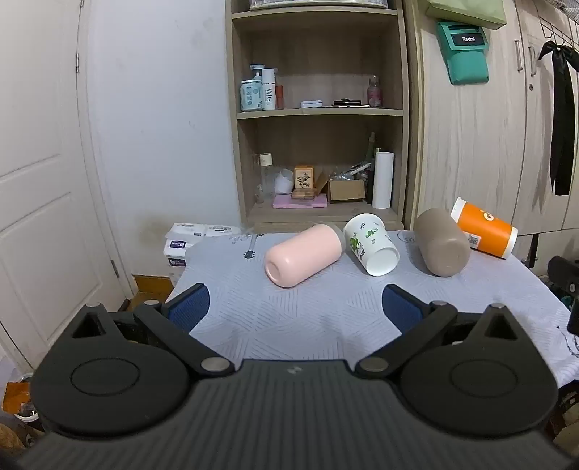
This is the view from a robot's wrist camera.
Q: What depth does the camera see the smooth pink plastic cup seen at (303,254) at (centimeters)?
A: 36.1 cm.
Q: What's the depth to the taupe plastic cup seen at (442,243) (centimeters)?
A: 34.1 cm.
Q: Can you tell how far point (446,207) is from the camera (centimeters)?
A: 69.7 cm.
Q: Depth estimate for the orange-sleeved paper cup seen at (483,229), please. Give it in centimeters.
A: 39.1 cm.
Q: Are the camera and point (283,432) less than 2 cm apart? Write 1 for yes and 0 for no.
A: 0
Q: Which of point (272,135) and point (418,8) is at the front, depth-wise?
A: Point (418,8).
